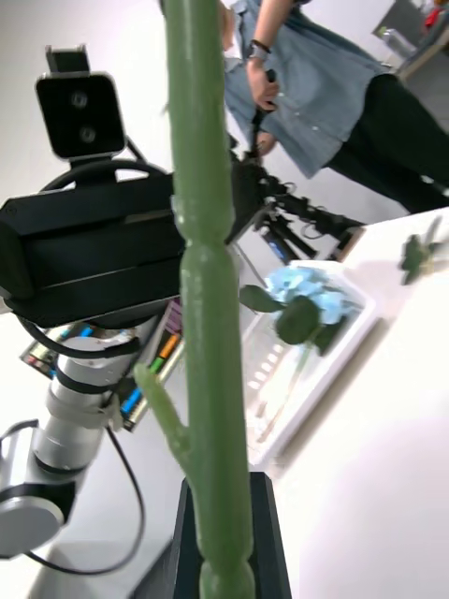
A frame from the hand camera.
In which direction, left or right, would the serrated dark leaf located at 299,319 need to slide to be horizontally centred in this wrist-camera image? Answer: left
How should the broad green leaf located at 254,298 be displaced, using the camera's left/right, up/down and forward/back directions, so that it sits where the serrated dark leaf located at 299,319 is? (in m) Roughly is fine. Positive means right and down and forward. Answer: 0.08, 0.04, -0.02
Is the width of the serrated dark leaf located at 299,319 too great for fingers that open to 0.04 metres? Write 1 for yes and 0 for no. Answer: 1
